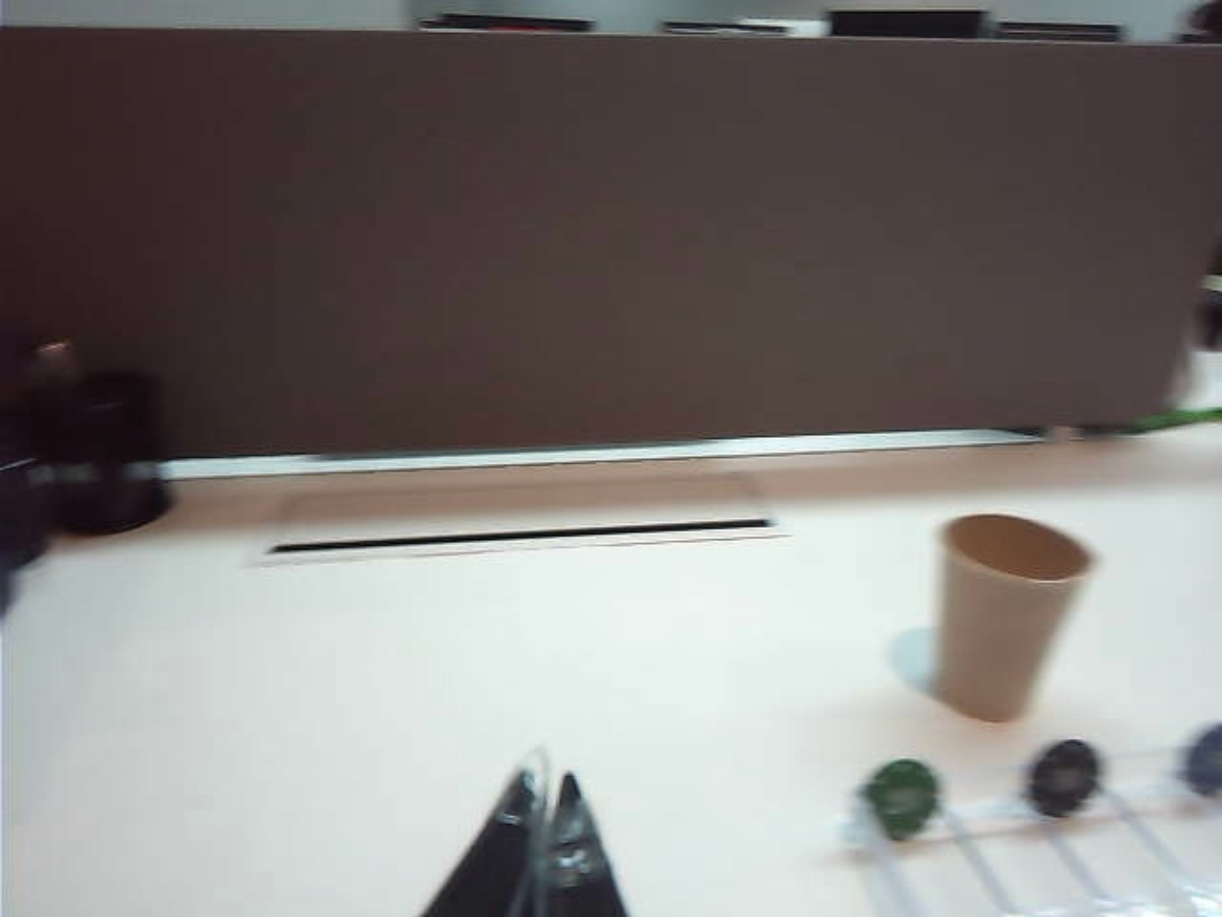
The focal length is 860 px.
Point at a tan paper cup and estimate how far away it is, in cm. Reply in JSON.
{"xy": [1016, 593], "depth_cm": 42.0}
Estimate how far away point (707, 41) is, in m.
0.637
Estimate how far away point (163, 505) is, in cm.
67.7
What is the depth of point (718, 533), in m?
0.654
